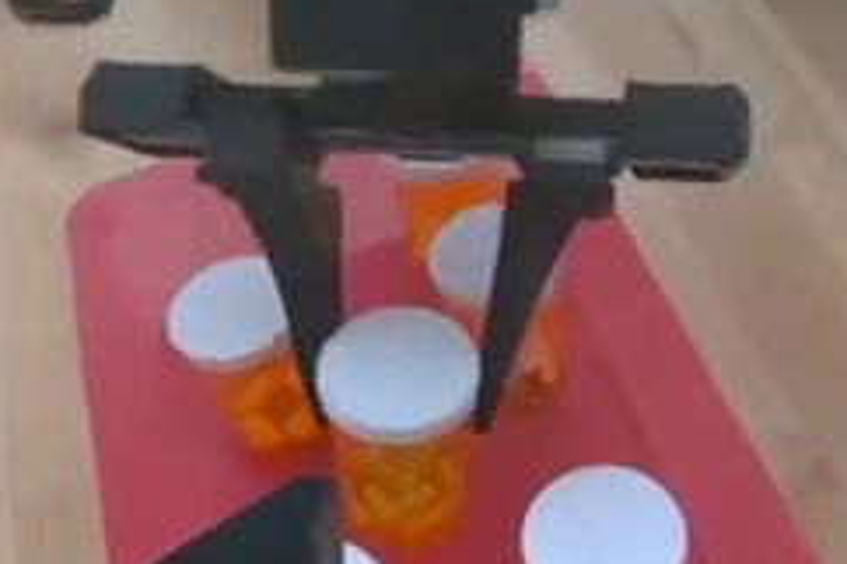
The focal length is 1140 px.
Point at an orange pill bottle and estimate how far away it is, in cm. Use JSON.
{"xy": [229, 313], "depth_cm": 37.9}
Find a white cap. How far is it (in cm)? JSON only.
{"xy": [400, 362], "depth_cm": 31.5}
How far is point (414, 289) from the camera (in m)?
0.464
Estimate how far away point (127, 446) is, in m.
0.411
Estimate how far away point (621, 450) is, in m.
0.406
